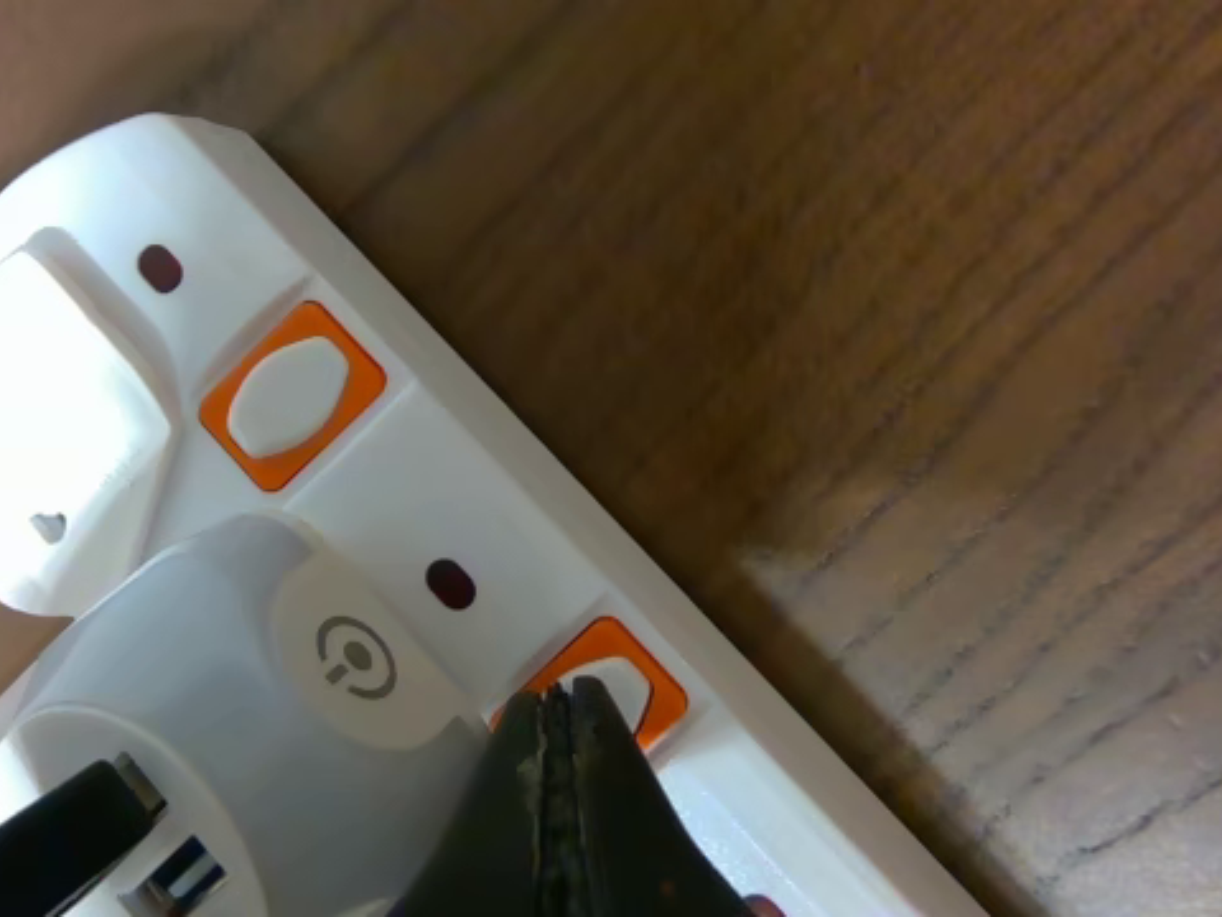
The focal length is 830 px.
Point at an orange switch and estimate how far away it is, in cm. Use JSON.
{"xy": [304, 383], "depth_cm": 10.2}
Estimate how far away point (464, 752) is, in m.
0.083
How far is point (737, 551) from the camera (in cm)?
11.3
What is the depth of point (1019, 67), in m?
0.092
